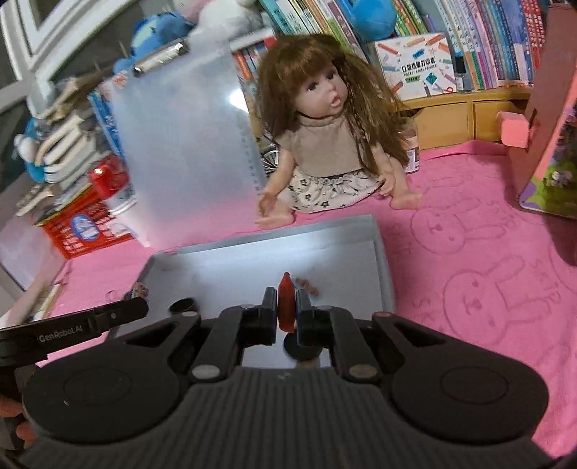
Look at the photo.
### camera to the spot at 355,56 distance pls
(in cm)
27.0 cm

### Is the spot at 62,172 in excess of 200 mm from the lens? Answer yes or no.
yes

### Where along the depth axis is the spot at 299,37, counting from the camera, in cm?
24.8 cm

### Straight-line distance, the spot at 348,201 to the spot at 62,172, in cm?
55.9 cm

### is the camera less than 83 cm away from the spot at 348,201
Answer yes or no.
yes

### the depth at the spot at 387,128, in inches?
11.7 in

